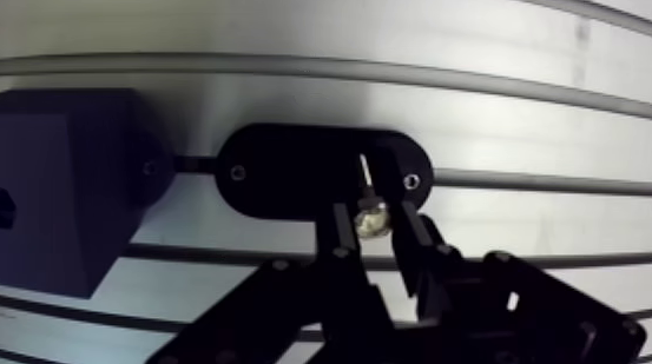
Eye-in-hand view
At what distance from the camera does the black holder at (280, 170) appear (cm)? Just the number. 20.8
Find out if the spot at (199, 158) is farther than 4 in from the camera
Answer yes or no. yes
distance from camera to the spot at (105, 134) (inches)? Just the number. 6.7
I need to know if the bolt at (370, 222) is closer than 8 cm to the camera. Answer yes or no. no
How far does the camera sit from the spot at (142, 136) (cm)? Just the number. 19.8
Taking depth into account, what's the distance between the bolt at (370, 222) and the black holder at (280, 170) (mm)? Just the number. 54
